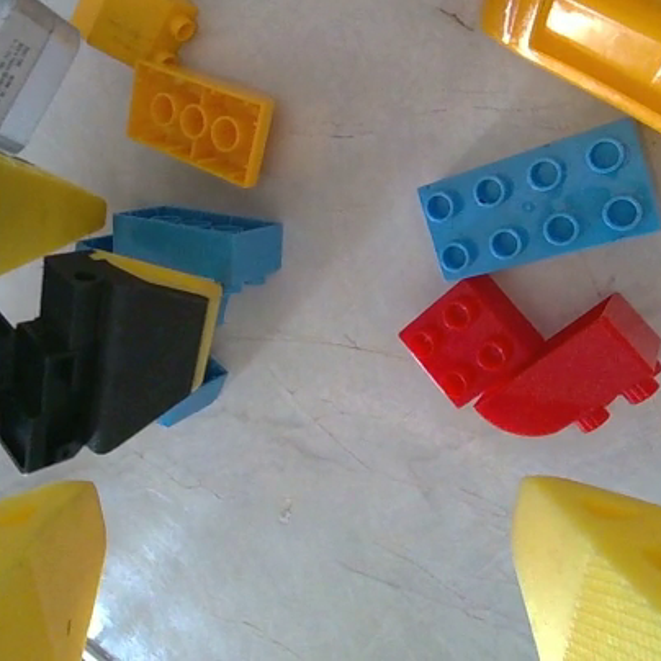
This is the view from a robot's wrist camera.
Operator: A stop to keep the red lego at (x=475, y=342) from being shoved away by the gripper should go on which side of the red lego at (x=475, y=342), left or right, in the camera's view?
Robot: Right
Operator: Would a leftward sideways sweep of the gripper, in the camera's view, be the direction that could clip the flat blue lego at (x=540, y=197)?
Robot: No
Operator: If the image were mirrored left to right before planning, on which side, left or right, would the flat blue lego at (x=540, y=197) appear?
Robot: Left
